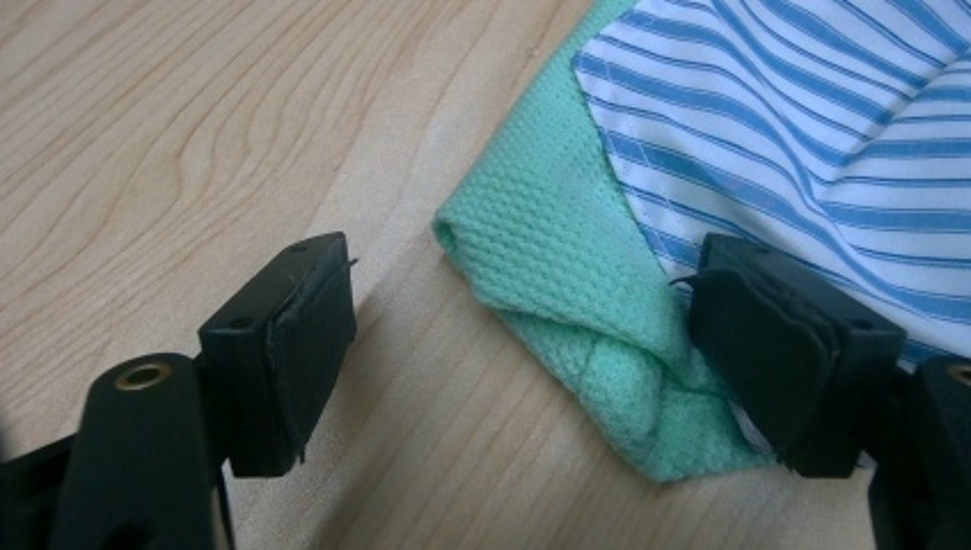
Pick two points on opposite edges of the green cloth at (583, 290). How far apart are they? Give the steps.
True size ≈ 7.7 cm
Opposite edges: (526, 92), (635, 466)
Size in pixels = √((635 - 526)² + (466 - 92)²) = 390 px
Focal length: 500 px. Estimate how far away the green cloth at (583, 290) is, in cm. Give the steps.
Depth = focal length × true size / size in pixels = 500 × 7.7 / 390 = 9.9 cm
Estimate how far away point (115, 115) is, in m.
0.124
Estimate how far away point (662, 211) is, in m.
0.097
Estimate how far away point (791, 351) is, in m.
0.069
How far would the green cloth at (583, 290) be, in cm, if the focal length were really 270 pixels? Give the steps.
Depth = focal length × true size / size in pixels = 270 × 7.7 / 390 = 5.3 cm
